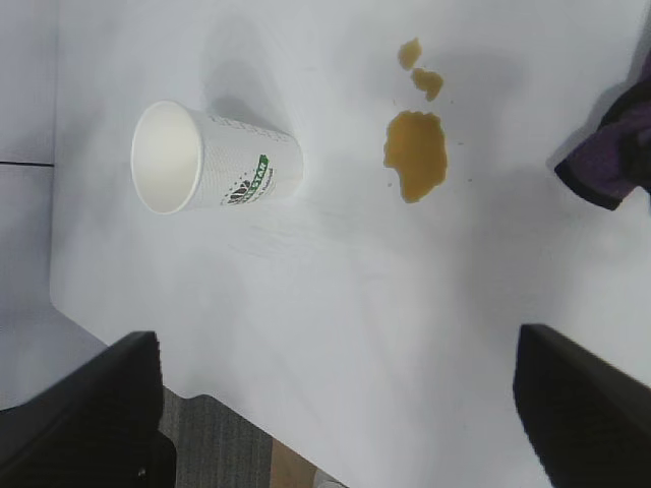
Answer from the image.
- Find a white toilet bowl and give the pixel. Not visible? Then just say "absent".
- absent
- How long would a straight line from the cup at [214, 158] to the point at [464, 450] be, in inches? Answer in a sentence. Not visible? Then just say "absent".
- The cup at [214, 158] and the point at [464, 450] are 9.8 inches apart.
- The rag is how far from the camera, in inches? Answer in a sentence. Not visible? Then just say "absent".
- Measured from the camera, the rag is 10.2 inches away.
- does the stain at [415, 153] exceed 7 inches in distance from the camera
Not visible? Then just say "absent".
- Yep.
